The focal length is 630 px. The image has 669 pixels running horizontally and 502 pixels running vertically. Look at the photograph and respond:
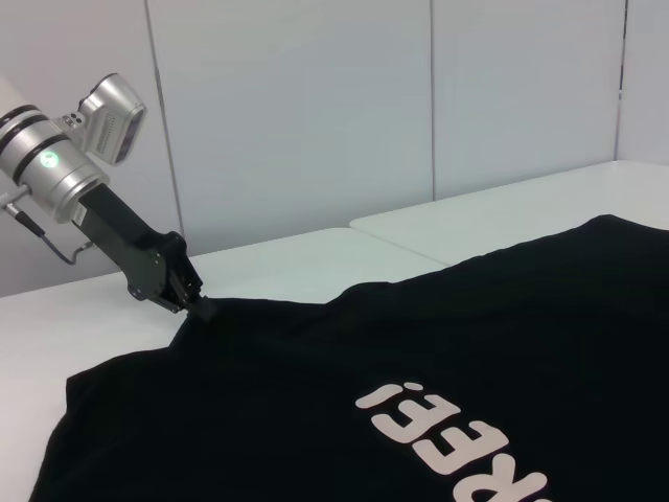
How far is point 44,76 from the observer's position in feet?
2.353

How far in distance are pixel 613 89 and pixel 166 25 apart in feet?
2.463

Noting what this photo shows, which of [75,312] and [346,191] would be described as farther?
[346,191]

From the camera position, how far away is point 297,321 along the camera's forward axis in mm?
559

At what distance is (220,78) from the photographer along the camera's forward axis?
79.9 cm

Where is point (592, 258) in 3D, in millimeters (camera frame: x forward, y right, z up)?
(670, 264, -6)

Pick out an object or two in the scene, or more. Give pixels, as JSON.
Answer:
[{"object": "thin cable", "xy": [47, 243]}]

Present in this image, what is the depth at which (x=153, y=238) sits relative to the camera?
0.564 metres

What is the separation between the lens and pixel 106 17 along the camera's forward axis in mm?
726

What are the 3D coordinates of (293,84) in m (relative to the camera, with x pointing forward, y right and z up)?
(0.841, -0.063, 0.223)

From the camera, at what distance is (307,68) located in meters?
0.843

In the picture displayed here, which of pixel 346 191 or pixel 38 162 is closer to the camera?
pixel 38 162

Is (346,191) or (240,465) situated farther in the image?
(346,191)

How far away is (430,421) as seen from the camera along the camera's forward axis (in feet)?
1.332

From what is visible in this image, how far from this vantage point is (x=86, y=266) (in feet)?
2.603

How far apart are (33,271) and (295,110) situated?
385 mm

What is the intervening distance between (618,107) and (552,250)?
534 millimetres

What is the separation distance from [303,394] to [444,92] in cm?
63.1
